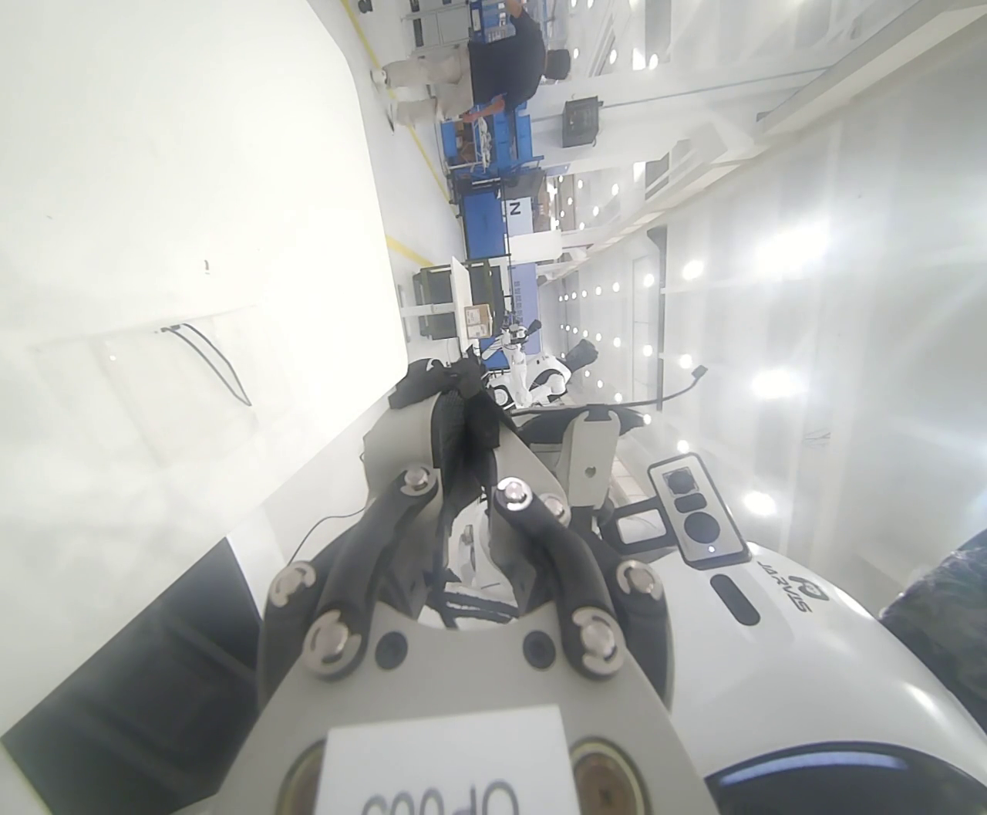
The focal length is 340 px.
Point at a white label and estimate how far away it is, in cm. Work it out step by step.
Location: (502, 762)
Edges: (324, 760), (569, 760)
Size in pixels = 569 − 324 = 245 px
True size ≈ 3.4 cm
Distance from the camera = focal length × true size / size in pixels = 340 × 3.4 / 245 = 4.7 cm
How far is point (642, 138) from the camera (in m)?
4.623
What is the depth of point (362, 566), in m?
0.073
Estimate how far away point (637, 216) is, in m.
5.597
